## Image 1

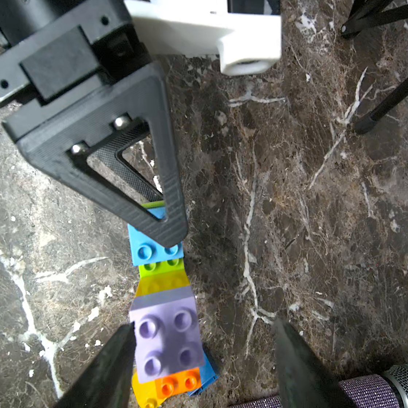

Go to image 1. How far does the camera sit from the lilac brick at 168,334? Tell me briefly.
Depth: 12.0 cm.
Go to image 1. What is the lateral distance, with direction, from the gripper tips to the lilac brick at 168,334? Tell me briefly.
1.6 cm to the left, approximately.
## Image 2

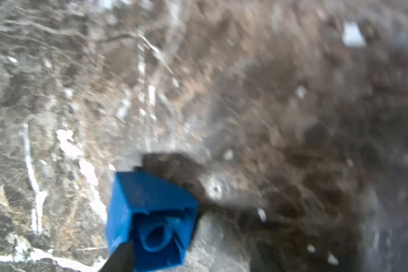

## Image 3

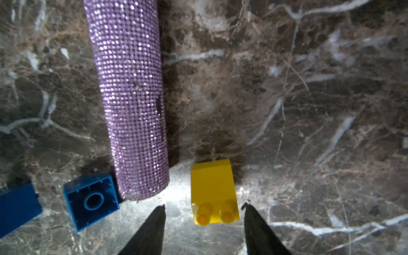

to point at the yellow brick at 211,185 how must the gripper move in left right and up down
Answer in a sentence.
Translate 0.7 cm to the right and 0.9 cm up.
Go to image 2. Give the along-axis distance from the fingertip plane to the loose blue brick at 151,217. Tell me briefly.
About 1.5 cm along the axis.
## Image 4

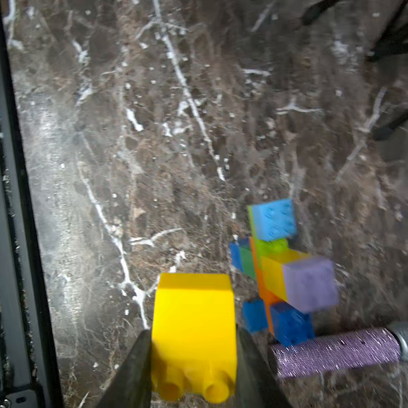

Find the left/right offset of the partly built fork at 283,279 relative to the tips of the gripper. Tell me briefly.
7.7 cm to the right.
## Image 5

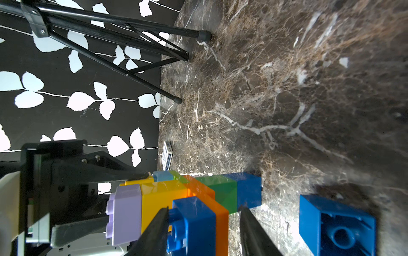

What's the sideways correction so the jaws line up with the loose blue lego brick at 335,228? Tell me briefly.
9.0 cm to the right or so.
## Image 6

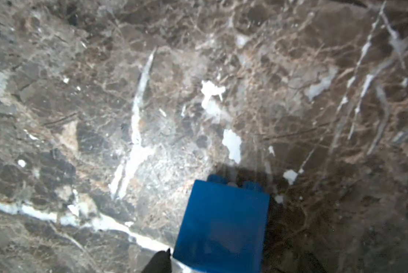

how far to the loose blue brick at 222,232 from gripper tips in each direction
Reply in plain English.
To get to the loose blue brick at 222,232: 0.4 cm to the left, 1.1 cm up and 0.3 cm forward.
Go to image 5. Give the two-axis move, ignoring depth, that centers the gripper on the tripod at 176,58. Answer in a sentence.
Shift it 7.1 cm to the left and 8.1 cm up.
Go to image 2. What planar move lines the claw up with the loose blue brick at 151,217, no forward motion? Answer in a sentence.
Jog 1.6 cm to the left and 0.1 cm up.
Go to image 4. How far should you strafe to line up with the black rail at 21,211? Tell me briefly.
Around 20.9 cm to the left.
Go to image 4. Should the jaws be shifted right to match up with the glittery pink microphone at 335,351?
Yep
